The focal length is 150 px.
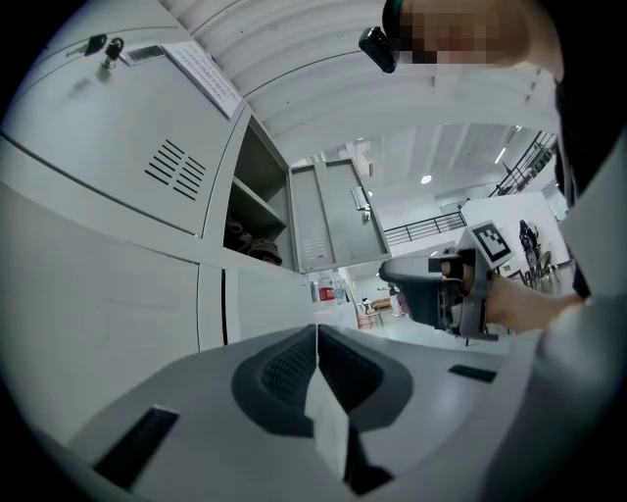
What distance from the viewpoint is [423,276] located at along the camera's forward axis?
0.162 meters

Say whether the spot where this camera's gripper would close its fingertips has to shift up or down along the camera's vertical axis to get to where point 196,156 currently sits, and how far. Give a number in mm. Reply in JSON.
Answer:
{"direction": "up", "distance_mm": 181}

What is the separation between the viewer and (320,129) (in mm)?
1143

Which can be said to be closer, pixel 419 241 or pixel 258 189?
pixel 258 189

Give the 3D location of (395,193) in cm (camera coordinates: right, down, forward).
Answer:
(327.4, -229.0, 525.9)

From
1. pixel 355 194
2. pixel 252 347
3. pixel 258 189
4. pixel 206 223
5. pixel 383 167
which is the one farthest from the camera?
pixel 383 167

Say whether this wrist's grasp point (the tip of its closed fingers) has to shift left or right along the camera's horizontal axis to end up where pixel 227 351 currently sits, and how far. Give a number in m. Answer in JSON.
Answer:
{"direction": "left", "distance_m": 0.055}

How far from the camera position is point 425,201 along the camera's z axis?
5326 millimetres

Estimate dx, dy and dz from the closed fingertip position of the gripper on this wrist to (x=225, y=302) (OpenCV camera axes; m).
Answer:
(-0.110, 0.007, 0.044)

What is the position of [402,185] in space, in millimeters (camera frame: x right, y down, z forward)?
(3412, -2504, 4923)

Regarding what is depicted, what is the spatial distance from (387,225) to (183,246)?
6.438 meters

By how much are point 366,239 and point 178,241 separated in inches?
16.38

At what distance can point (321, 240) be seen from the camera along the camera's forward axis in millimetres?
426

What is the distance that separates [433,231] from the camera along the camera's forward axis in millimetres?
5081

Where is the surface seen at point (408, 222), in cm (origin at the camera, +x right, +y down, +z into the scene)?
(388.9, -118.5, 542.1)

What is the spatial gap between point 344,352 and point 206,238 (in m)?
0.179

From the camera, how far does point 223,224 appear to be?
0.601 feet

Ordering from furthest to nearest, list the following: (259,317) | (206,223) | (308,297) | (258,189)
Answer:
(258,189)
(308,297)
(259,317)
(206,223)

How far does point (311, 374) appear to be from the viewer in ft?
0.312

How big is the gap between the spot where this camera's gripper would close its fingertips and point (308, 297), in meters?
0.289

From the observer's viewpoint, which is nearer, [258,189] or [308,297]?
[308,297]

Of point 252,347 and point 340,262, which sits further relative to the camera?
point 340,262

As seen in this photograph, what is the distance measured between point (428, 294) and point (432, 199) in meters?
7.498

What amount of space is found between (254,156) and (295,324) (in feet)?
1.751

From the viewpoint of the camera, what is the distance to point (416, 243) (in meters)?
5.245

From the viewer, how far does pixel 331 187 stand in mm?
491

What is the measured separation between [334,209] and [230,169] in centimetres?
31.9
